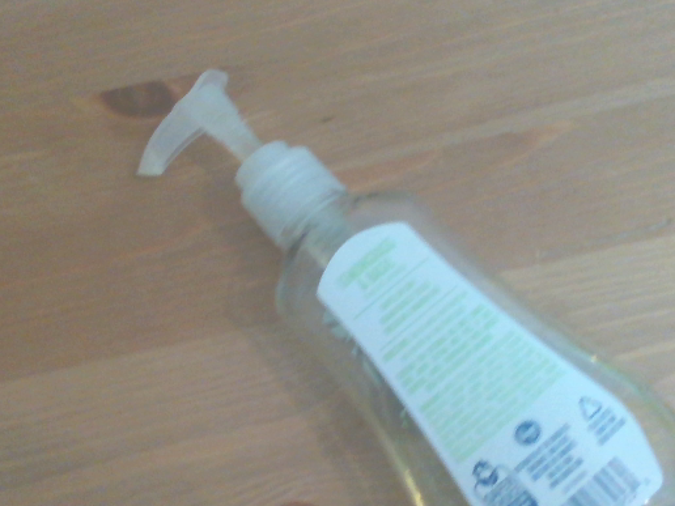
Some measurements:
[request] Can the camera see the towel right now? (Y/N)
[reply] N
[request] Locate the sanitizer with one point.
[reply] (457, 385)
